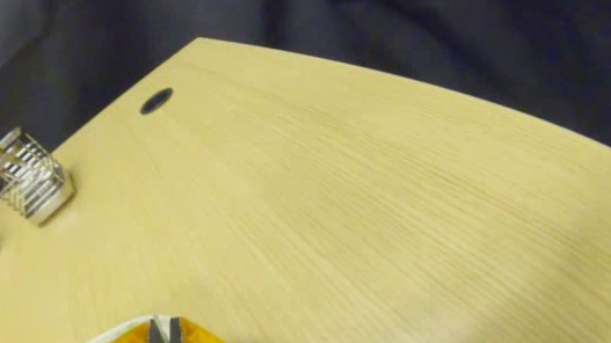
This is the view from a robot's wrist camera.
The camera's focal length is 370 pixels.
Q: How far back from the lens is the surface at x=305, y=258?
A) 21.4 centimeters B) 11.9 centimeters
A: A
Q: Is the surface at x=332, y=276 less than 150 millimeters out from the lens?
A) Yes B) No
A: B
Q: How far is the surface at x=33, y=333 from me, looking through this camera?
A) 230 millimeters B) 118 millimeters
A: A
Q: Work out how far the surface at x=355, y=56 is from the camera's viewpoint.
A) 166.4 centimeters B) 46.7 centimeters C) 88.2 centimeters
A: C
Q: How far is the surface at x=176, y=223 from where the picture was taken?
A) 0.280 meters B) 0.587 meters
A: A
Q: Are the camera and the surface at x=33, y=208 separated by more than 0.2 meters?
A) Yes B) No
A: A
